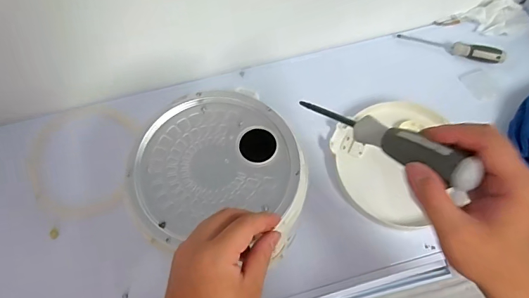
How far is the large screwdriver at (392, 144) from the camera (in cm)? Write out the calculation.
Edges: (300, 105), (484, 174)
Physical size across the view ≈ 17.8 cm
Size in the image = sqrt((484 - 300)^2 + (174 - 105)^2) = 197 px
Focal length ≈ 400 px
Distance from the camera = focal length * physical size / size in the image = 400 * 17.8 / 197 = 36.1 cm
